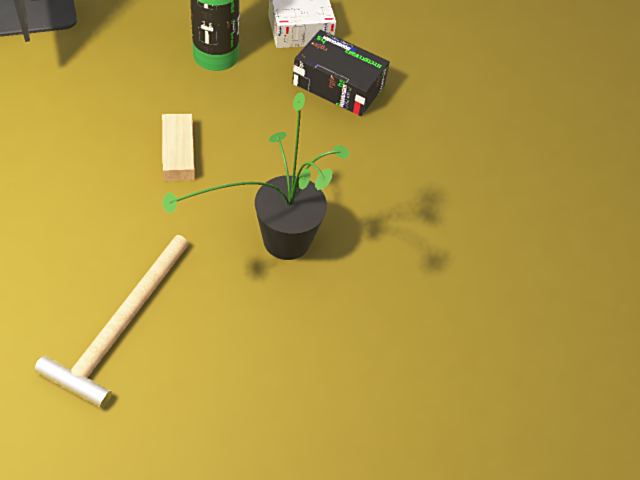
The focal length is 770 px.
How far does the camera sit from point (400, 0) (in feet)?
5.424

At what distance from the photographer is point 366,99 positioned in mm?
1423

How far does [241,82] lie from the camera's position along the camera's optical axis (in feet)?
4.824

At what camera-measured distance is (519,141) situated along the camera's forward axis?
4.773ft

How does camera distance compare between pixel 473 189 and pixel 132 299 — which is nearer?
pixel 132 299

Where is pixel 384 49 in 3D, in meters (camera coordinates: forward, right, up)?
(1.562, 0.131, 0.386)

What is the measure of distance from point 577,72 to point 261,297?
33.19 inches

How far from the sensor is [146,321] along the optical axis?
1171 mm

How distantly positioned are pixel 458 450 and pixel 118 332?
20.53 inches

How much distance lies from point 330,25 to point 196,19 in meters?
0.270

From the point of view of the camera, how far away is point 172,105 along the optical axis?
1.421 m

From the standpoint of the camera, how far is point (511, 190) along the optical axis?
138.5 cm

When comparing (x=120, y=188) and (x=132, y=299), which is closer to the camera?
(x=132, y=299)

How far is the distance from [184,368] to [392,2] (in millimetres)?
933

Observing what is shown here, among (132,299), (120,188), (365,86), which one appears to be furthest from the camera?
(365,86)

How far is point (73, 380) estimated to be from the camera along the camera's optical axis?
1080mm

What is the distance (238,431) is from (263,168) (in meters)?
0.478

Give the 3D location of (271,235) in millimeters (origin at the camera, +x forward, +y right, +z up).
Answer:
(1189, -75, 7)

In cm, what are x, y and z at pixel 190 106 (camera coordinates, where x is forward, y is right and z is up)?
(142.4, -23.8, 24.5)

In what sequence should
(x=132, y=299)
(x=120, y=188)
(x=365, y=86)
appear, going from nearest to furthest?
(x=132, y=299), (x=120, y=188), (x=365, y=86)

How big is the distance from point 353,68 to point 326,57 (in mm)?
55

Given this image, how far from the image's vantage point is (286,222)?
3.852 ft
